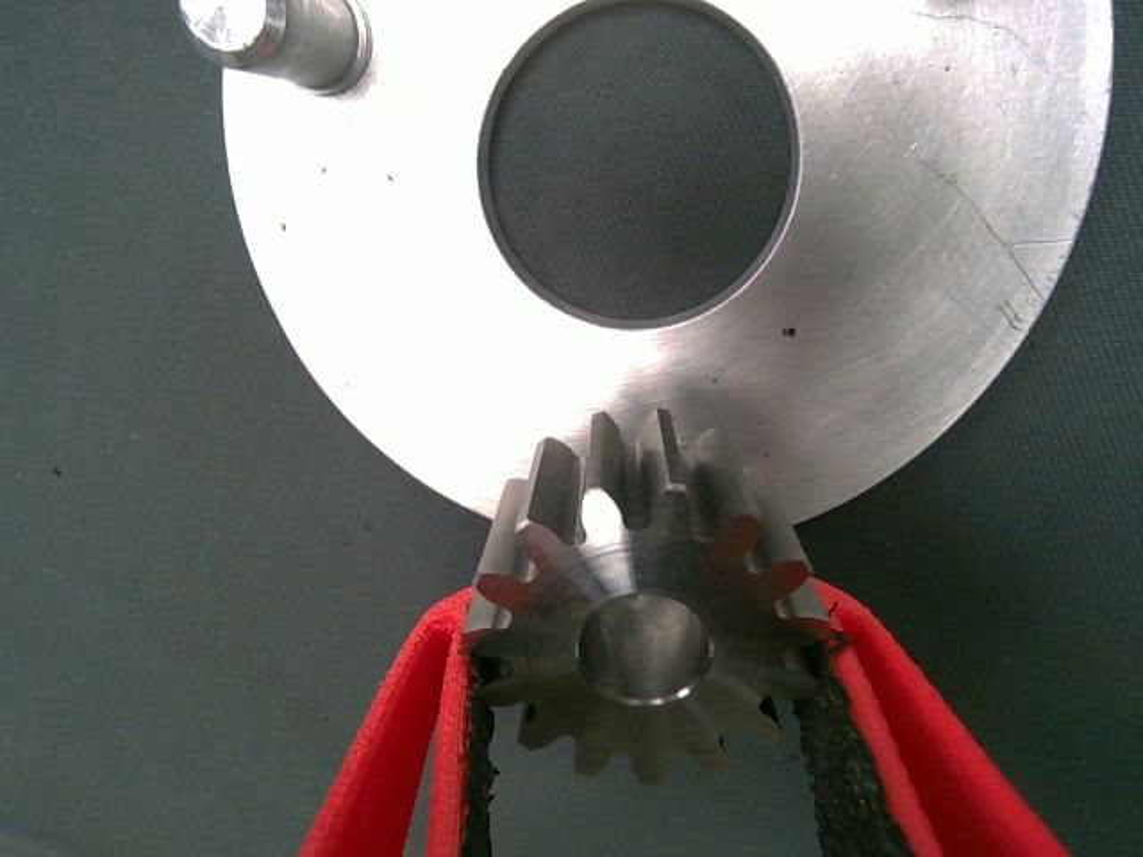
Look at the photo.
| the gear at (645, 611) distance from lens (inches) | 3.2 |
| the gear at (645, 611) - width (inches) | 1.6 |
